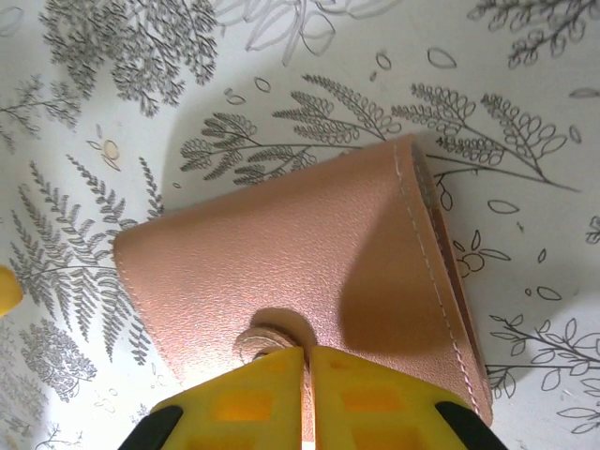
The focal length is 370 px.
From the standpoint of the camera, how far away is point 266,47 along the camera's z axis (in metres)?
0.100

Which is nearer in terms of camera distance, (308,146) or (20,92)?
(308,146)

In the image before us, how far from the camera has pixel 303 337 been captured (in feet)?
0.317

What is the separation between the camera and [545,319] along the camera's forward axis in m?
0.088

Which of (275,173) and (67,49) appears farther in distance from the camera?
(67,49)

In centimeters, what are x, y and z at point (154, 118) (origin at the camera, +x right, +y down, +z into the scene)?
(-5.1, -3.6, 12.5)

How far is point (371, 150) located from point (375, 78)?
2.3cm

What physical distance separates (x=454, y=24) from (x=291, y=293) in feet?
0.239

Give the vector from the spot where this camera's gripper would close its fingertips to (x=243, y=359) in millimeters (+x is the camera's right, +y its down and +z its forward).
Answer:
(-18, 3, 11)

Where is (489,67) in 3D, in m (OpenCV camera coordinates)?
(0.041, -0.034, 0.079)

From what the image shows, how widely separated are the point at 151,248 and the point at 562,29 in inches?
4.61

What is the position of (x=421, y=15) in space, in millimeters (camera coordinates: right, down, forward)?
(27, -47, 82)

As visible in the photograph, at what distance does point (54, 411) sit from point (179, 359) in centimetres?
17.5

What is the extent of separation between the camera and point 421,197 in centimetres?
7.3

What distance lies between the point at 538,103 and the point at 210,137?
0.089 meters

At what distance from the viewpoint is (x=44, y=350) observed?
0.215 metres

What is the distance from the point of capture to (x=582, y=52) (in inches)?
2.82

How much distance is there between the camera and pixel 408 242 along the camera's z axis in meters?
0.077

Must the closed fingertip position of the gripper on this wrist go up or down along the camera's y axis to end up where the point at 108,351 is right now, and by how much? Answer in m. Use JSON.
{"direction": "down", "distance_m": 0.028}

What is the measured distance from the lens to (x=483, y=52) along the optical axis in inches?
3.10

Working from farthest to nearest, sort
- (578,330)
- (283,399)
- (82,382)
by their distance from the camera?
(82,382) > (578,330) > (283,399)

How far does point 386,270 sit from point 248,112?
62 mm

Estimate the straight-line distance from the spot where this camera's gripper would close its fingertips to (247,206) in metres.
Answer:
0.043

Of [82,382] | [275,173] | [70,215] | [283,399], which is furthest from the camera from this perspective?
[82,382]

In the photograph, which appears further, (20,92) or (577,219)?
(20,92)

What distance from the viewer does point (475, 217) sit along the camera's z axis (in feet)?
0.292

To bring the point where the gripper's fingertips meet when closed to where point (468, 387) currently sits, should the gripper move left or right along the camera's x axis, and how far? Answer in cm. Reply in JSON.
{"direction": "right", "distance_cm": 3.6}
